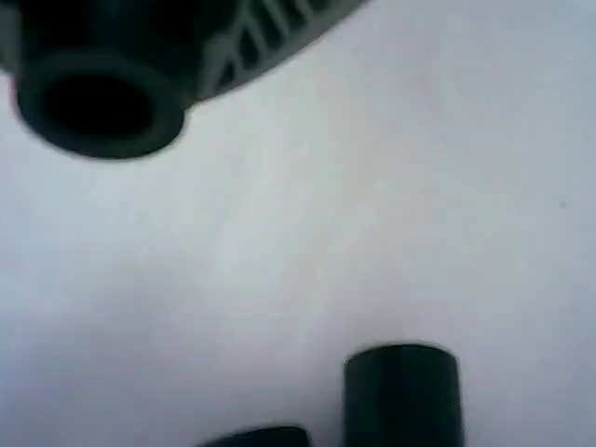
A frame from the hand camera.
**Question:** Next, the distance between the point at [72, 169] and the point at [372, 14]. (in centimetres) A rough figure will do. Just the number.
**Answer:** 13

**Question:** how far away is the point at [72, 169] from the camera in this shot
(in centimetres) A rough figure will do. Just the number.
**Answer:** 17

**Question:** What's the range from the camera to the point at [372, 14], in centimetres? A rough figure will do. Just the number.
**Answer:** 14

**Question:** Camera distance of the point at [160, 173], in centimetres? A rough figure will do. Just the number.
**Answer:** 17

